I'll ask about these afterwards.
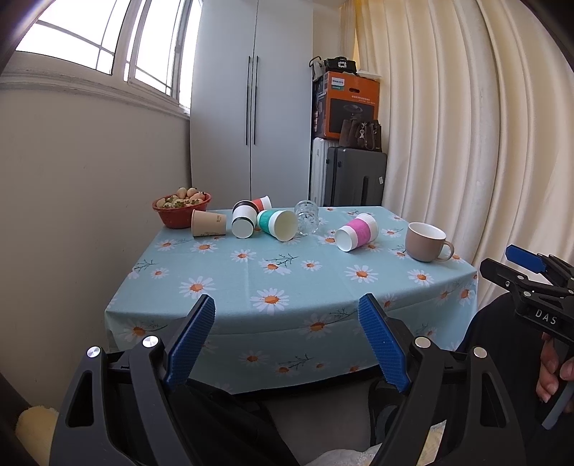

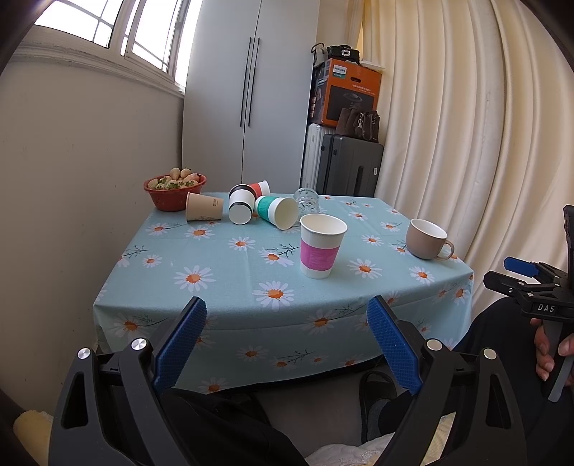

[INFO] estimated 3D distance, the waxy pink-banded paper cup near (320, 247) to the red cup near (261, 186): 12.6 inches
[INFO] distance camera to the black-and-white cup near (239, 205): 18.8 inches
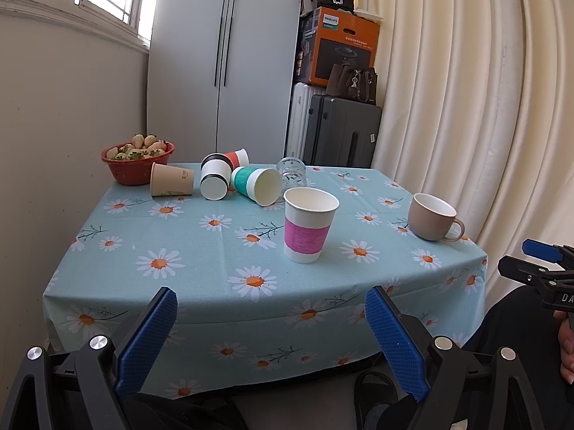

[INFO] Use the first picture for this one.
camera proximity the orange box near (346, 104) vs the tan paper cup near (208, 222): the tan paper cup
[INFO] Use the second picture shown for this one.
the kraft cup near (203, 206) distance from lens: 18.6 inches
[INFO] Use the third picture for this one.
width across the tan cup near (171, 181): 2.3 inches
